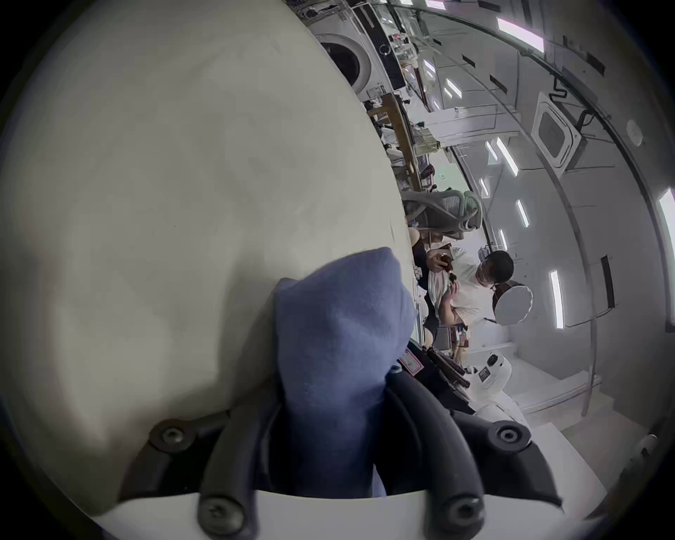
**farther from camera: the point at (419, 104) than the point at (336, 216)?**
yes

**Is the point at (422, 300) in front of the point at (296, 186), as seen from the camera?**
no

**Let me check the distance from the point at (296, 186) to the point at (419, 104). Report lengths in centimeters. A rough figure will do.**
788

**So how far is the point at (422, 300) from the point at (170, 270) in centimeters? A rough figure will do.**
81

**Calculate the distance from the point at (336, 216) to the point at (317, 164). Report lengths in centimeters. A rough figure will do.**
5

**From where this photo was taken, how far away is the point at (317, 164) in centimeters? A rough figure will do.**
15

